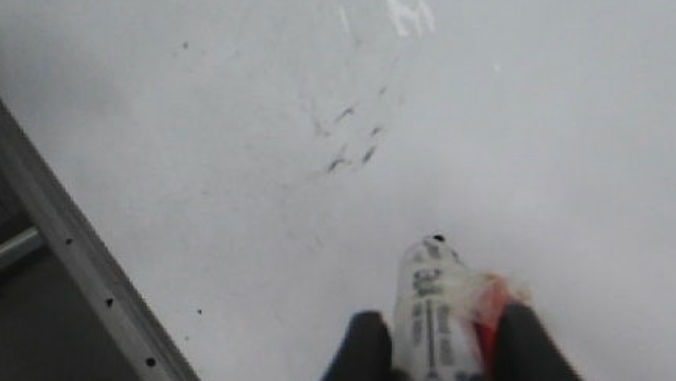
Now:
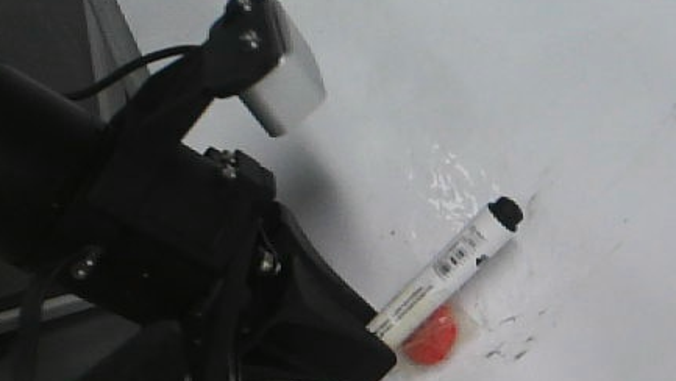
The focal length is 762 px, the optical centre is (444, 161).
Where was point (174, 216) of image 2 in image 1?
moved
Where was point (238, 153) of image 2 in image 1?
moved
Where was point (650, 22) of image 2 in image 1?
out of view
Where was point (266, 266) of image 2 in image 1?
moved
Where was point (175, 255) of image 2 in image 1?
moved
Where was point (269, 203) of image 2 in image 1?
moved
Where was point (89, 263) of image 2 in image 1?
moved
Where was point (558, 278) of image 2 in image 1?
[392, 37]
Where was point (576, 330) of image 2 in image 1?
[430, 99]
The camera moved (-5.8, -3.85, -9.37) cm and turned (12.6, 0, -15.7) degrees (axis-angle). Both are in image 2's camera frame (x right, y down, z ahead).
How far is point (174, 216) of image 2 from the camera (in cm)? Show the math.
Match in image 1: it moved, so can't triangulate
Depth ≈ 25.5 cm
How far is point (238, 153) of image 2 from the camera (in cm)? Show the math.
Match in image 1: it moved, so can't triangulate
Depth ≈ 30.2 cm
